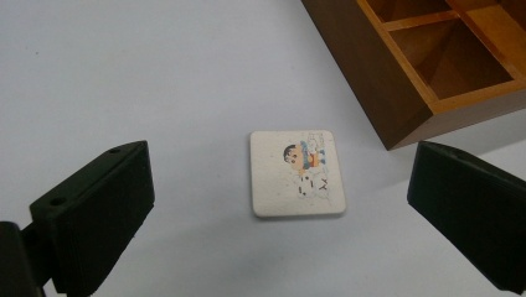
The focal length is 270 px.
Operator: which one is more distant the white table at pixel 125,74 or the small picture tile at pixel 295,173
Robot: the white table
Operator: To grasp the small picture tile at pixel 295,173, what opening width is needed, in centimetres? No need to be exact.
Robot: about 6 centimetres
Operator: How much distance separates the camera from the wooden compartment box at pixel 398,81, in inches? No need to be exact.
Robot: about 6 inches
